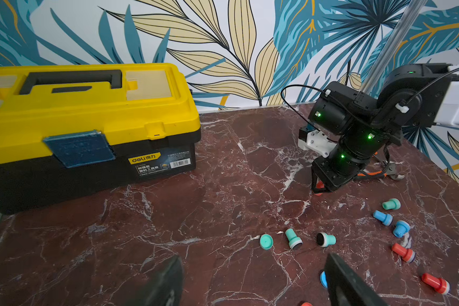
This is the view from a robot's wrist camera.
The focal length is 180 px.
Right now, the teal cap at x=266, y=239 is 28.7 cm from the gripper tips.
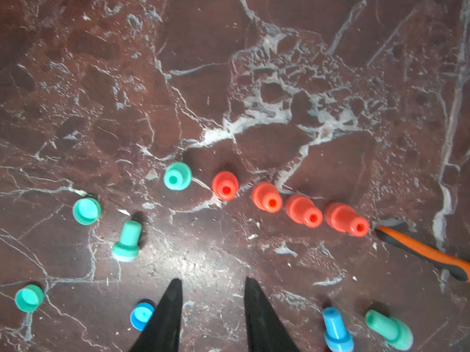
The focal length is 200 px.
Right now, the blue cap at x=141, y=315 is 18.5 cm from the gripper tips.
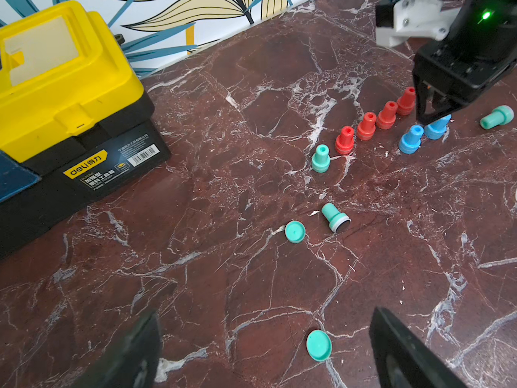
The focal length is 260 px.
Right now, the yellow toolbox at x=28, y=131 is 30.1 cm from the gripper tips.
